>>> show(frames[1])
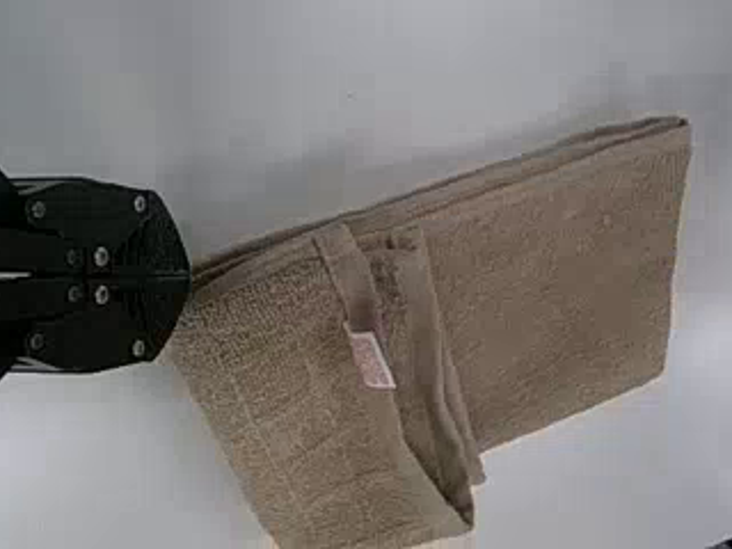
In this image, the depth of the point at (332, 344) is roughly 9in.
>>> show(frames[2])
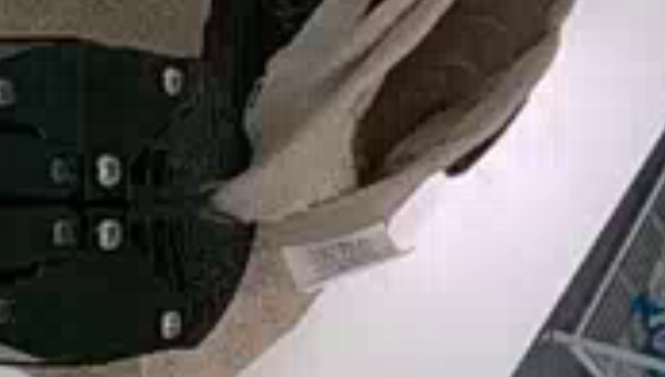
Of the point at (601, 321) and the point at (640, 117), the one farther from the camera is the point at (601, 321).
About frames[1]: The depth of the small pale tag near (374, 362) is 9in.
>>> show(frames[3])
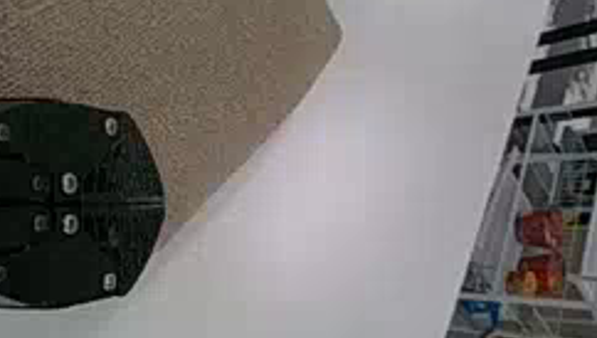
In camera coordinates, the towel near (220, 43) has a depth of 11in.
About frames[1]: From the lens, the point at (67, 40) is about 7in away.
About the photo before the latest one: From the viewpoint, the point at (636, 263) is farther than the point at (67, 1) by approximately 55in.
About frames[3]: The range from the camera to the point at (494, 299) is 54in.
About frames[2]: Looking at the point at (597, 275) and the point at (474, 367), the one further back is the point at (597, 275).
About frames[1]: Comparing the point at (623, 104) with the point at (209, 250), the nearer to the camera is the point at (209, 250).
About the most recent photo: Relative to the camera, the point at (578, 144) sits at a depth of 95in.
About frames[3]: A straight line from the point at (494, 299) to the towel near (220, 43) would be 51in long.
